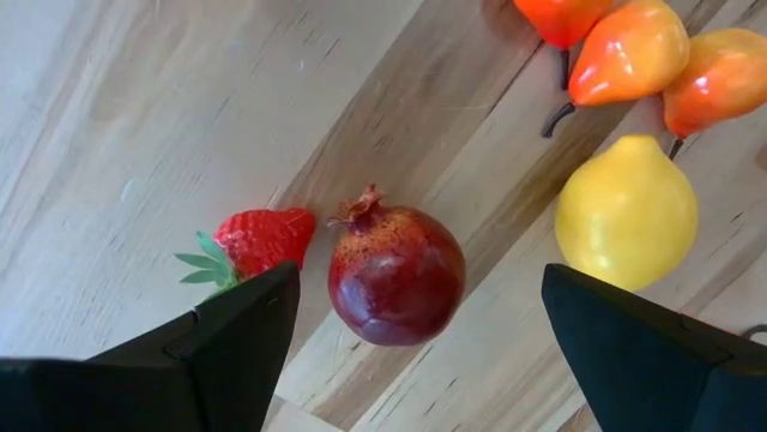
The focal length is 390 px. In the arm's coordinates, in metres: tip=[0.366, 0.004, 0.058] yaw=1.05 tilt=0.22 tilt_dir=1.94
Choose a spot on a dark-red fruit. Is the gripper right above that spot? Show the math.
Dark-red fruit: at (396, 275)
Where the gripper would land: (415, 277)
Error right in the picture: about -0.006 m
Error up in the picture: about 0.001 m
Picture right, in the arm's axes = (cos(yaw), sin(yaw)) = (cos(1.05), sin(1.05)) = (0.498, 0.867)
Picture up, in the arm's axes = (-sin(yaw), cos(yaw)) = (-0.867, 0.498)
Move = error right * picture right + error up * picture up = -0.006 * (0.498, 0.867) + 0.001 * (-0.867, 0.498) = (-0.004, -0.005) m
New position = tip + move = (0.366, 0.004) + (-0.004, -0.005) = (0.362, -0.001) m
Distance to move = sqrt((-0.004)^2 + (-0.005)^2) = 0.006 m
Lined up (within 0.02 m)? 0.006 < 0.02, so yes
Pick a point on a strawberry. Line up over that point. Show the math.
Strawberry: at (251, 244)
Where the gripper would land: (415, 277)
Error right in the picture: about -0.051 m
Error up in the picture: about 0.008 m
Picture right, in the arm's axes = (cos(yaw), sin(yaw)) = (cos(1.05), sin(1.05)) = (0.498, 0.867)
Picture up, in the arm's axes = (-sin(yaw), cos(yaw)) = (-0.867, 0.498)
Move = error right * picture right + error up * picture up = -0.051 * (0.498, 0.867) + 0.008 * (-0.867, 0.498) = (-0.032, -0.040) m
New position = tip + move = (0.366, 0.004) + (-0.032, -0.040) = (0.334, -0.036) m
Distance to move = sqrt((-0.032)^2 + (-0.040)^2) = 0.051 m
Lined up before the move (within 0.02 m)? 0.051 >= 0.02, so no
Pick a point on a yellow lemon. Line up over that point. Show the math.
Yellow lemon: at (624, 215)
Where the gripper would land: (415, 277)
Error right in the picture: about 0.068 m
Error up in the picture: about 0.017 m
Picture right, in the arm's axes = (cos(yaw), sin(yaw)) = (cos(1.05), sin(1.05)) = (0.498, 0.867)
Picture up, in the arm's axes = (-sin(yaw), cos(yaw)) = (-0.867, 0.498)
Move = error right * picture right + error up * picture up = 0.068 * (0.498, 0.867) + 0.017 * (-0.867, 0.498) = (0.019, 0.067) m
New position = tip + move = (0.366, 0.004) + (0.019, 0.067) = (0.385, 0.071) m
Distance to move = sqrt(0.019^2 + 0.067^2) = 0.070 m
Lined up before the move (within 0.02 m)? 0.070 >= 0.02, so no
